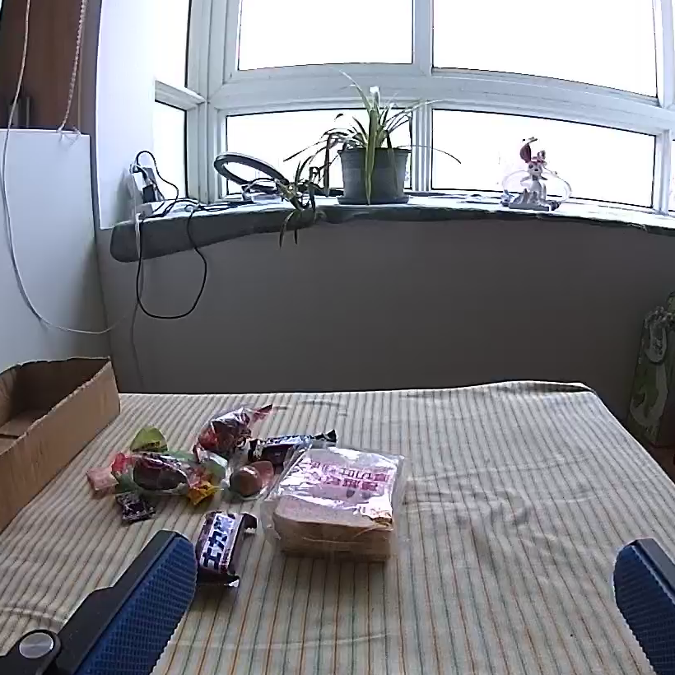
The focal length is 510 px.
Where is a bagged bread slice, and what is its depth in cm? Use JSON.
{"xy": [337, 497], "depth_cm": 33.4}
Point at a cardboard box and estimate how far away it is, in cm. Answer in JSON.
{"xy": [34, 437], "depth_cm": 35.8}
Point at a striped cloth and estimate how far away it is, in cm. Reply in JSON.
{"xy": [487, 649], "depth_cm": 25.7}
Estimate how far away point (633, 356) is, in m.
0.97
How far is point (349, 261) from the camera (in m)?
0.89
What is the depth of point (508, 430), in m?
0.49
